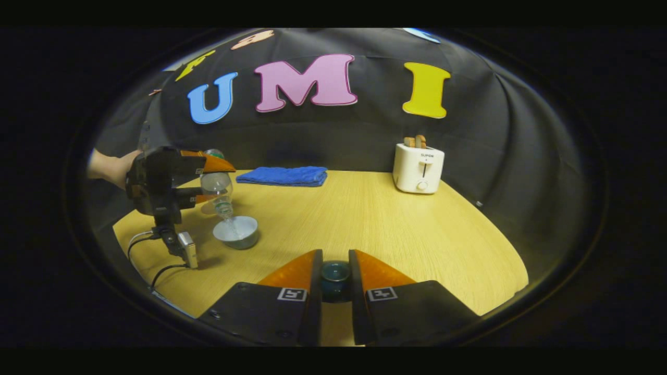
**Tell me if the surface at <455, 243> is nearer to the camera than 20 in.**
yep

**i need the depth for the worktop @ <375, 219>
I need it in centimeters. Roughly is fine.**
32 cm

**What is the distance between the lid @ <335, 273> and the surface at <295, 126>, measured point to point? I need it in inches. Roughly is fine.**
22 in

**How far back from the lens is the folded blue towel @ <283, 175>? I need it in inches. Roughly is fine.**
21 in

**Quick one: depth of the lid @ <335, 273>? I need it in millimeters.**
112 mm

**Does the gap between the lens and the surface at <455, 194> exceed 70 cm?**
nope

